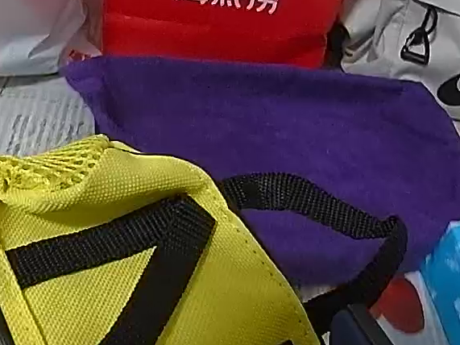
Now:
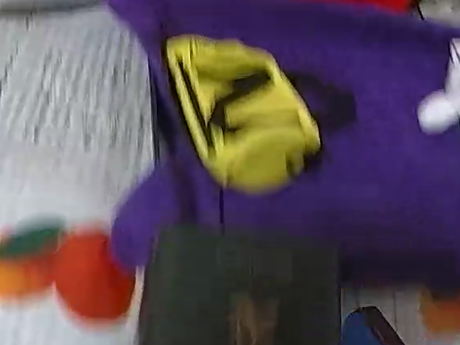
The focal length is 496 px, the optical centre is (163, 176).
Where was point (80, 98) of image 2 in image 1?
[43, 150]
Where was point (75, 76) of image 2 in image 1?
[39, 133]
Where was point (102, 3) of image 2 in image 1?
[61, 74]
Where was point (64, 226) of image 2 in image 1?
hidden
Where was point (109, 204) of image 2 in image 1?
hidden
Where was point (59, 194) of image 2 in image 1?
hidden
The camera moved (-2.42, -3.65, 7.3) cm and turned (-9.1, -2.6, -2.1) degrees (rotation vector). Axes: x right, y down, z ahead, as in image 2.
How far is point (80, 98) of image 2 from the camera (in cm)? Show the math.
In image 1: (43, 150)
Lens distortion: small
Without the rotation = (43, 150) rotated by (9.1, 2.6, 2.1) degrees = (67, 66)
Parallax in y = 66 - 98 = -32 px
Pixels from centre = 66 - 176 = -110 px
Depth = (focal length * move down - pixels from centre * move ahead) / parallax = (496 * (-3.65) - (-110) * 7.3) / (-32) = (-1810.4 - (-803)) / (-32) = -1007.4 / (-32) = 31.5 cm
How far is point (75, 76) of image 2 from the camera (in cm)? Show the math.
In image 1: (39, 133)
Lens distortion: small
Without the rotation = (39, 133) rotated by (9.1, 2.6, 2.1) degrees = (63, 48)
Parallax in y = 48 - 76 = -28 px
Pixels from centre = 48 - 176 = -128 px
Depth = (focal length * move down - pixels from centre * move ahead) / parallax = (496 * (-3.65) - (-128) * 7.3) / (-28) = (-1810.4 - (-934.4)) / (-28) = -876 / (-28) = 31.3 cm
